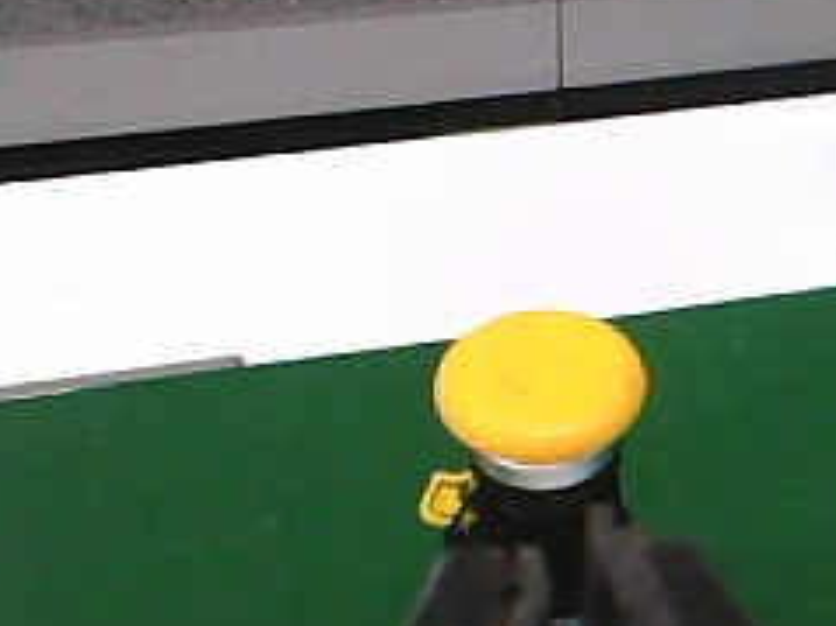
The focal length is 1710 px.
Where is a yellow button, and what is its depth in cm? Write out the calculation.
Position in the image: (536, 389)
Endpoints: (435, 388), (645, 388)
Size in pixels = 645 - 435 = 210 px
Actual size ~ 4.0 cm
Depth = focal length * actual size / size in pixels = 1710 * 4.0 / 210 = 32.6 cm
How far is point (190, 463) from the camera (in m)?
0.396
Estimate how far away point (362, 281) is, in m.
0.552
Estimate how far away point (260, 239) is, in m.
0.570
